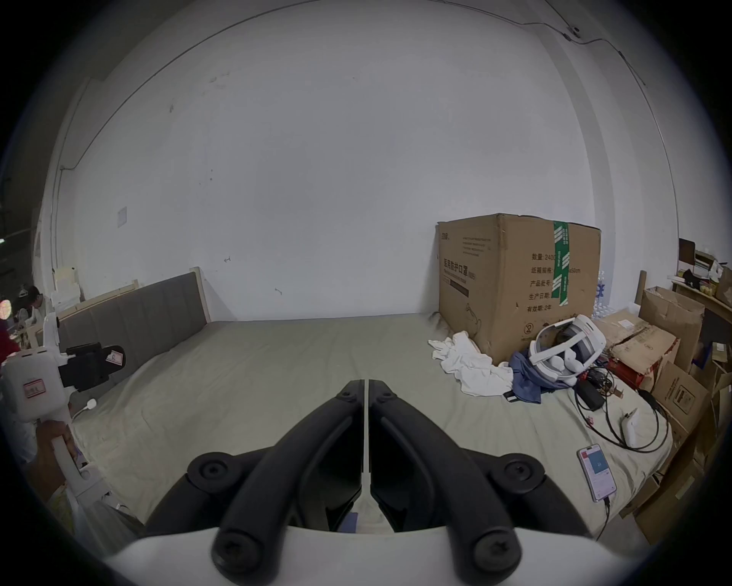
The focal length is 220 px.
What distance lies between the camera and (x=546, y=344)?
0.58 m

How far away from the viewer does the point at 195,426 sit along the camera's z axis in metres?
0.40

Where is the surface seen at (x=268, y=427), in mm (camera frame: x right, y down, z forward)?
(-245, 337, 447)

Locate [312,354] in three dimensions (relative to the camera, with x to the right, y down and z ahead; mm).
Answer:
(-210, 240, 817)

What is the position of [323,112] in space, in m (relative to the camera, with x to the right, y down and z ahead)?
(-0.239, -1.029, 0.936)

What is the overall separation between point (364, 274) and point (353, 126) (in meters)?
0.85

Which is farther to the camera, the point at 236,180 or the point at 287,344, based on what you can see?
the point at 236,180

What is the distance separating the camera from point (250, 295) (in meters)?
1.22

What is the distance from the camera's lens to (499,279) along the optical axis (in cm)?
54.7

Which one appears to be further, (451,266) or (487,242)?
(451,266)

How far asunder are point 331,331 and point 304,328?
0.15m

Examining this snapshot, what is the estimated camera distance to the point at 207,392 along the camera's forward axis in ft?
1.82

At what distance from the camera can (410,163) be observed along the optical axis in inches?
39.83

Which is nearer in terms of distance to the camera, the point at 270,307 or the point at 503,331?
the point at 503,331

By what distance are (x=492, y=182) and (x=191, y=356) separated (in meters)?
1.83

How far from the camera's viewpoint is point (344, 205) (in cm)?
108.5

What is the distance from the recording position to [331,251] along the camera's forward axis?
1.15 meters

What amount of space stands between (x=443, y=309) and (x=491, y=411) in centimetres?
69.6

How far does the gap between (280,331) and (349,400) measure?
1.07 m

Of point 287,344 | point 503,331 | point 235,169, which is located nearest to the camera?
point 503,331

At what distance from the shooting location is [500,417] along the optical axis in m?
0.41

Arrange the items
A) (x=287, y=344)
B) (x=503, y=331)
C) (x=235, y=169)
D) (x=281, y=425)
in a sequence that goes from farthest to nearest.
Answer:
(x=235, y=169) → (x=287, y=344) → (x=503, y=331) → (x=281, y=425)

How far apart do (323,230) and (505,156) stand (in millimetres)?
1187
